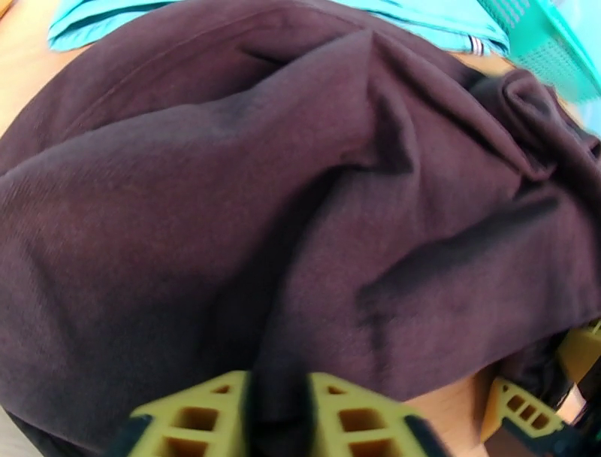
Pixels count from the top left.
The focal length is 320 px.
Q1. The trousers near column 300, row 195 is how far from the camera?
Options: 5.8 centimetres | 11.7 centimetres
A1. 11.7 centimetres

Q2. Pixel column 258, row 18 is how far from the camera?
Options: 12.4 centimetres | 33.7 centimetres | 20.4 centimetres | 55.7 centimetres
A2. 12.4 centimetres

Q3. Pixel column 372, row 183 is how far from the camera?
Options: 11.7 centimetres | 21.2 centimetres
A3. 11.7 centimetres

